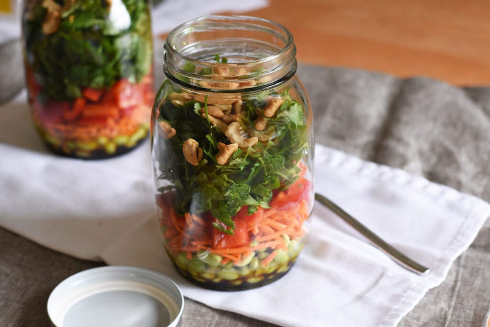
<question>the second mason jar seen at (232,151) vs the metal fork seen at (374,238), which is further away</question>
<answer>metal fork</answer>
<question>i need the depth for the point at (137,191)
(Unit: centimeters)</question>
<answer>64.8</answer>
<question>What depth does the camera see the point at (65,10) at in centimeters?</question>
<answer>61.6</answer>
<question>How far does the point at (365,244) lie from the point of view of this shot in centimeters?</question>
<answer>59.1</answer>
